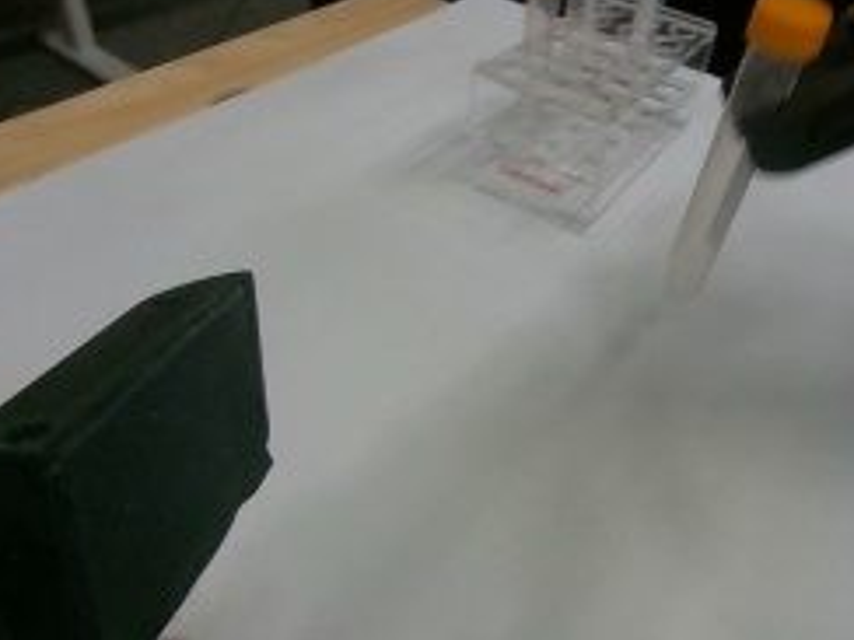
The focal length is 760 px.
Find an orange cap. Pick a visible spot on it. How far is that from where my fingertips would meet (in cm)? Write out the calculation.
Where the fingertips would meet: pixel (600, 331), depth ≈ 11.4 cm
Orange cap: pixel (789, 22), depth ≈ 20.9 cm
Ahead = object depth - fingertip depth = 20.9 - 11.4 = 9.5 cm
Right of the fingertips ≈ 6.0 cm
Down from the fingertips ≈ -7.9 cm
Straight-line distance = √(ahead² + right² + down²) = √(9.5² + 6.0² + (-7.9)²) = 13.7 cm
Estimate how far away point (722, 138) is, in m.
0.237
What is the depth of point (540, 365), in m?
0.338
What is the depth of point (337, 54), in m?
0.540
